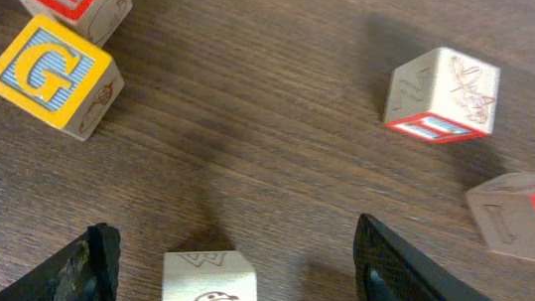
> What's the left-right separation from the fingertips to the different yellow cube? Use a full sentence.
The lateral move that lines the hand up with the different yellow cube is 2.3 inches left.
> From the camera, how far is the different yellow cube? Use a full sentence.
The distance between the lens and the different yellow cube is 4.3 inches.
